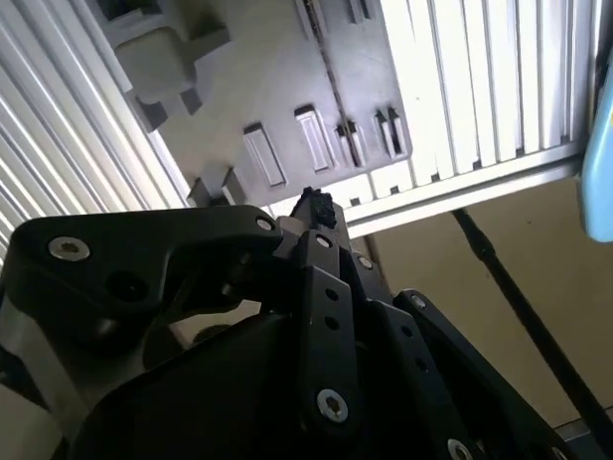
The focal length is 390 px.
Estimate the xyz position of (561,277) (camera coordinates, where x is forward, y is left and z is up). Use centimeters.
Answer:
(139.4, -91.6, -17.1)

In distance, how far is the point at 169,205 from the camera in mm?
389

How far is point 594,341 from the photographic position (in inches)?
61.81

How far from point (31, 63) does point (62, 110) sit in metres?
0.040

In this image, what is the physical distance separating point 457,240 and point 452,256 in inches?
2.57

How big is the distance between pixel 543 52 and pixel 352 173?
0.603 ft

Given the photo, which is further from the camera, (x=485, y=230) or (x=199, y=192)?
(x=485, y=230)

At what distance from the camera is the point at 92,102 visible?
1.098ft

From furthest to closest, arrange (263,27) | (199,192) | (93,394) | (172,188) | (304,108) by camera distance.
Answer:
(172,188)
(199,192)
(304,108)
(263,27)
(93,394)

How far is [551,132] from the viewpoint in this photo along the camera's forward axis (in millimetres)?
351

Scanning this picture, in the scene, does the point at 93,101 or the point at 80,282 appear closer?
the point at 80,282

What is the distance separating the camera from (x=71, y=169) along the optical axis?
36.7cm

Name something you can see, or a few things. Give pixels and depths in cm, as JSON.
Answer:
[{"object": "ram", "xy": [329, 76], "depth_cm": 31.8}]

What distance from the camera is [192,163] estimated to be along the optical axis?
0.358 metres

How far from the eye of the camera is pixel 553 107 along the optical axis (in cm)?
34.0

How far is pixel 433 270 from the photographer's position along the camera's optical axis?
1400mm

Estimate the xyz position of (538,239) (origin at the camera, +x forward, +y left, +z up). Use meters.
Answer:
(1.310, -0.782, -0.033)

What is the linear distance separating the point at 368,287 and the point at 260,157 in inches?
10.14
